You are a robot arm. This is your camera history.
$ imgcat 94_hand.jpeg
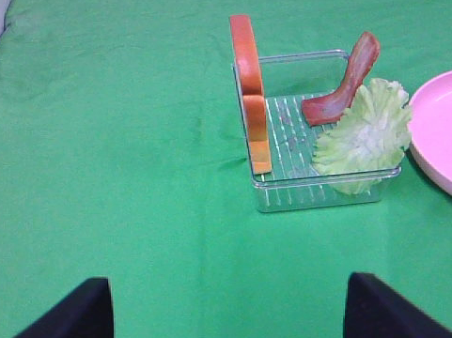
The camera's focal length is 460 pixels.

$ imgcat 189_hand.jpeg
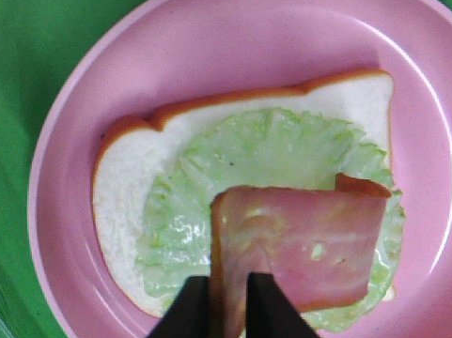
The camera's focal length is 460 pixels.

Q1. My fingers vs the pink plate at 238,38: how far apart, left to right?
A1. Close to 0.006m to the right.

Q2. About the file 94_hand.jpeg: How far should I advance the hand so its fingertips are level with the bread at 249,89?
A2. Something like 0.301m.

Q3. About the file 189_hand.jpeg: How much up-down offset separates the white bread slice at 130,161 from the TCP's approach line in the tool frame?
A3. Estimate: 0.015m up.

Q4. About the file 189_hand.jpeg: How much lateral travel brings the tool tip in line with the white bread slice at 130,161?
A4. About 0.038m to the left.

